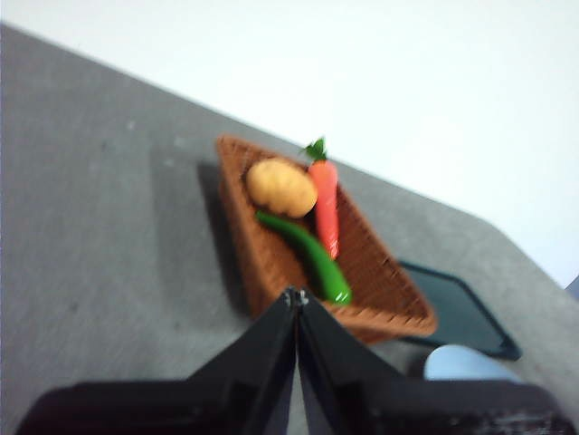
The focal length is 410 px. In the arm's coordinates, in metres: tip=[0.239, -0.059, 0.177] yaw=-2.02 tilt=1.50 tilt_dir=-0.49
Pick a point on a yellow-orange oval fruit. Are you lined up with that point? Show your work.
Yellow-orange oval fruit: pixel (281, 188)
Going straight down, the gripper lands: below the picture
Offset right in the picture ≈ 0.031 m
Offset up in the picture ≈ 0.351 m
Picture right, in the arm's axes = (cos(yaw), sin(yaw)) = (cos(-2.02), sin(-2.02)) = (-0.434, -0.901)
Picture up, in the arm's axes = (-sin(yaw), cos(yaw)) = (0.901, -0.434)
Move = offset right × picture right + offset up × picture up = 0.031 × (-0.434, -0.901) + 0.351 × (0.901, -0.434) = (0.303, -0.180) m
Target = tip + move = (0.239, -0.059) + (0.303, -0.180) = (0.542, -0.239) m
Distance to move = √(0.303² + (-0.180)²) = 0.352 m
Lined up (within 0.02 m)? 0.352 ≥ 0.02, so no
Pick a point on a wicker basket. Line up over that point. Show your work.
Wicker basket: pixel (263, 263)
Going straight down, the gripper lands: below the picture
Offset right in the picture ≈ 0.020 m
Offset up in the picture ≈ 0.168 m
Picture right, in the arm's axes = (cos(yaw), sin(yaw)) = (cos(-2.02), sin(-2.02)) = (-0.434, -0.901)
Picture up, in the arm's axes = (-sin(yaw), cos(yaw)) = (0.901, -0.434)
Move = offset right × picture right + offset up × picture up = 0.020 × (-0.434, -0.901) + 0.168 × (0.901, -0.434) = (0.143, -0.091) m
Target = tip + move = (0.239, -0.059) + (0.143, -0.091) = (0.382, -0.150) m
Distance to move = √(0.143² + (-0.091)²) = 0.169 m
Lined up to begin with (within 0.02 m)? 0.169 ≥ 0.02, so no
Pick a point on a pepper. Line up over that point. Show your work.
Pepper: pixel (308, 255)
Going straight down, the gripper lands: below the picture
Offset right in the picture ≈ 0.079 m
Offset up in the picture ≈ 0.273 m
Picture right, in the arm's axes = (cos(yaw), sin(yaw)) = (cos(-2.02), sin(-2.02)) = (-0.434, -0.901)
Picture up, in the arm's axes = (-sin(yaw), cos(yaw)) = (0.901, -0.434)
Move = offset right × picture right + offset up × picture up = 0.079 × (-0.434, -0.901) + 0.273 × (0.901, -0.434) = (0.212, -0.190) m
Target = tip + move = (0.239, -0.059) + (0.212, -0.190) = (0.451, -0.249) m
Distance to move = √(0.212² + (-0.190)²) = 0.285 m
Lined up to begin with (within 0.02 m)? 0.285 ≥ 0.02, so no
